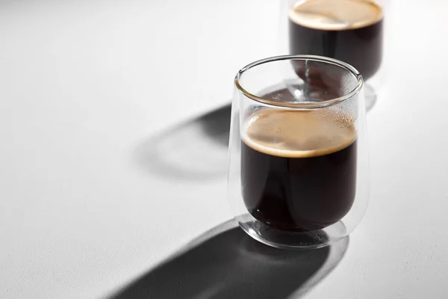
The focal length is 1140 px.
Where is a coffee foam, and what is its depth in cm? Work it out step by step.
Position in the image: (299, 132)
Edge pixels: (242, 132), (355, 131)
Apparent size = √((355 - 242)² + (132 - 131)²) = 113 px
Real size ≈ 6.6 cm
Depth = focal length · real size / apparent size = 1140 · 6.6 / 113 = 66.6 cm
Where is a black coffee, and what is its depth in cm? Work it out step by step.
Position in the image: (298, 167)
Edge pixels: (293, 230), (302, 111)
Apparent size = √((302 - 293)² + (230 - 111)²) = 119 px
Real size ≈ 7.0 cm
Depth = focal length · real size / apparent size = 1140 · 7.0 / 119 = 67.1 cm
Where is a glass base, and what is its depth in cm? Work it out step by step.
Position in the image: (291, 236)
Edge pixels: (243, 229), (343, 238)
Apparent size = √((343 - 243)² + (238 - 229)²) = 100 px
Real size ≈ 6.2 cm
Depth = focal length · real size / apparent size = 1140 · 6.2 / 100 = 70.7 cm
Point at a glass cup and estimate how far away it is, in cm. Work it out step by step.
Position in the image: (298, 151)
Edge pixels: (298, 247), (299, 55)
Apparent size = √((299 - 298)² + (247 - 55)²) = 192 px
Real size ≈ 11.3 cm
Depth = focal length · real size / apparent size = 1140 · 11.3 / 192 = 67.1 cm
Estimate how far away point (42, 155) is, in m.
0.822
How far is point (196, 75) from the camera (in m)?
0.953
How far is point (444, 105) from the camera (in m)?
0.870
